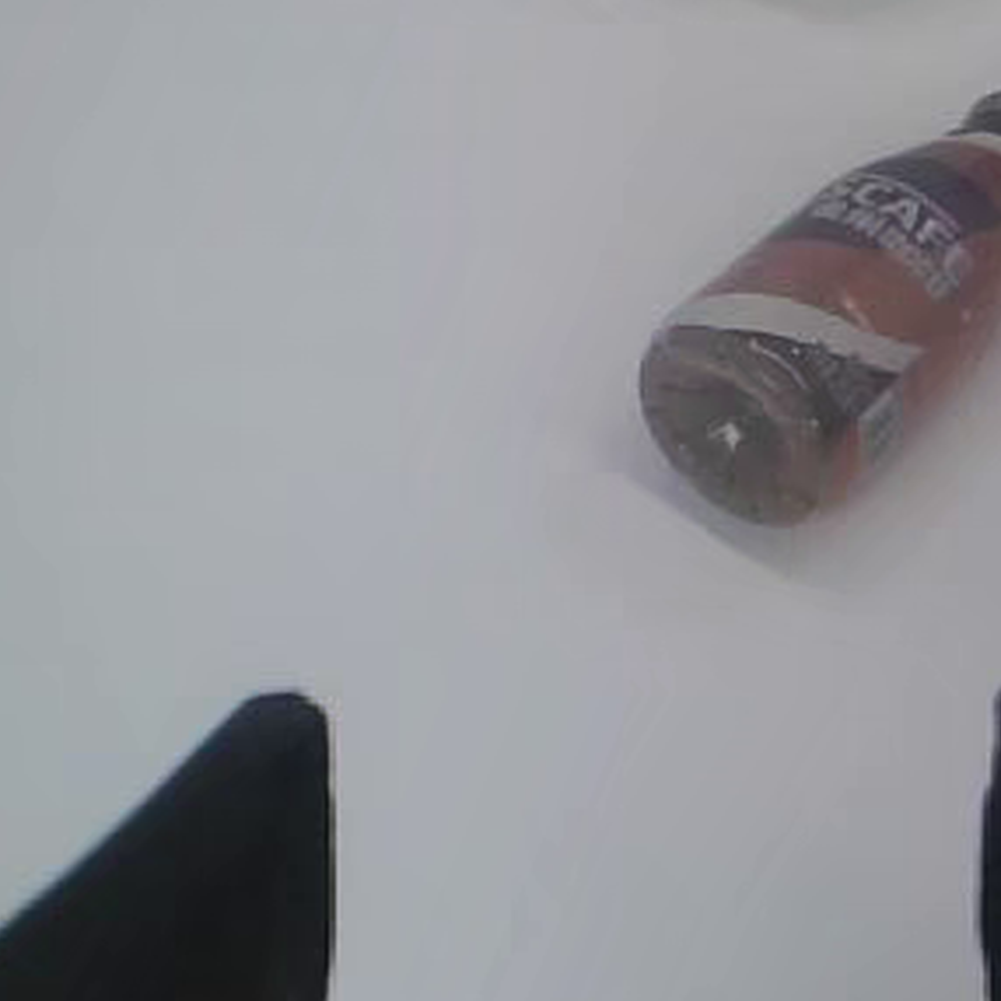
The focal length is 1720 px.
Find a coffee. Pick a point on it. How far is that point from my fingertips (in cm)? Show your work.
Where the fingertips would meet: at (659, 812), depth ≈ 12.0 cm
Coffee: at (869, 306), depth ≈ 38.4 cm
Ahead = object depth − fingertip depth = 38.4 − 12.0 = 26.4 cm
Right of the fingertips ≈ 5.2 cm
Down from the fingertips ≈ -4.4 cm
Total distance = √(ahead² + right² + down²) = √(26.4² + 5.2² + (-4.4)²) = 27.3 cm
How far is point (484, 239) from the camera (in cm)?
47.9
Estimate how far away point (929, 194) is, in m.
0.408
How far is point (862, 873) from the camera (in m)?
0.364
